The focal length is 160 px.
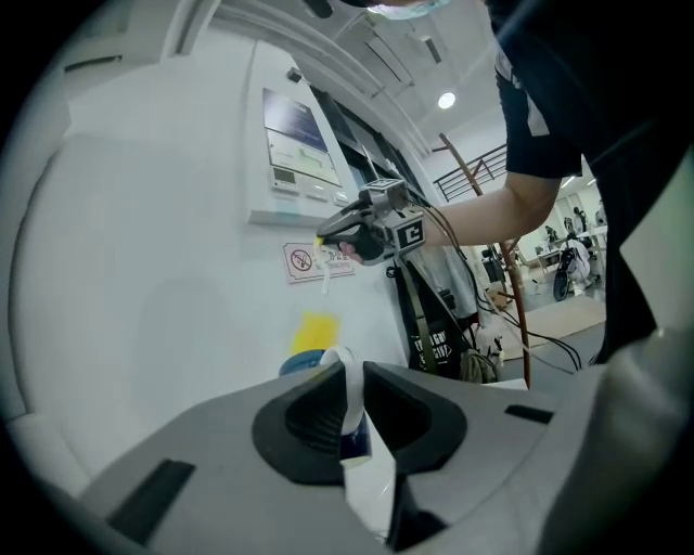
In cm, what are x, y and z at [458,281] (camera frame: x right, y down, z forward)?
(71.0, 1.5, 96.2)

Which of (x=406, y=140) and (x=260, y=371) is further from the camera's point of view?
(x=406, y=140)

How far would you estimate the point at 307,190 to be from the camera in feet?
1.539

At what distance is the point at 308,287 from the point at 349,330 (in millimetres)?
177

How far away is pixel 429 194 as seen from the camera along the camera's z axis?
10.718 ft

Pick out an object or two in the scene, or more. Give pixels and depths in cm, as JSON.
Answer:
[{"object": "cup", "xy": [355, 400], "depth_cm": 9.8}, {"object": "wall panel", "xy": [293, 153], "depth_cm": 48.0}]

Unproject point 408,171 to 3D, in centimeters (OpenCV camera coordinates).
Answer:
(131.7, -243.4, 320.2)

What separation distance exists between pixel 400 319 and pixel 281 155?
28.68 inches

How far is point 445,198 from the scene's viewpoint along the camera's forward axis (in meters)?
3.650

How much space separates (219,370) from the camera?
232mm

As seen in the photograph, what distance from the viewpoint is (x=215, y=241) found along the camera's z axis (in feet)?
0.969

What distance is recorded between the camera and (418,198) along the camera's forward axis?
2788 millimetres

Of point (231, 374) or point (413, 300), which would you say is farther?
point (413, 300)

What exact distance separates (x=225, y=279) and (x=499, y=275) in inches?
153.50

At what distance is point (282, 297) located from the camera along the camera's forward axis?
373 millimetres

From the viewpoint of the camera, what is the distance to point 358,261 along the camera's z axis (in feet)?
0.953

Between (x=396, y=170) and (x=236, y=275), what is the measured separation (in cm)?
273.7
